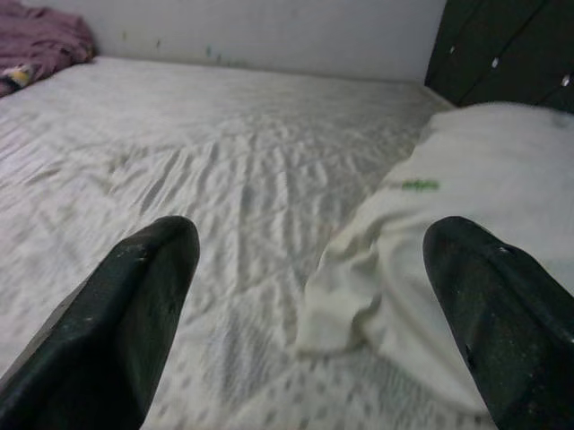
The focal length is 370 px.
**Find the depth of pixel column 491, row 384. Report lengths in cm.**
~7.5 centimetres

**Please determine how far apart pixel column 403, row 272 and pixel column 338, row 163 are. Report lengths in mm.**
~416 millimetres

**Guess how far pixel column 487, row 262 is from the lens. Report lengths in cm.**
~7.4 centimetres

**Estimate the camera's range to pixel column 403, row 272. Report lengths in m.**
~0.329 metres

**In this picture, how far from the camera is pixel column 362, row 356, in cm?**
~34.3 centimetres

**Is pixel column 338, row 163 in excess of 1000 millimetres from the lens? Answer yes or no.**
no

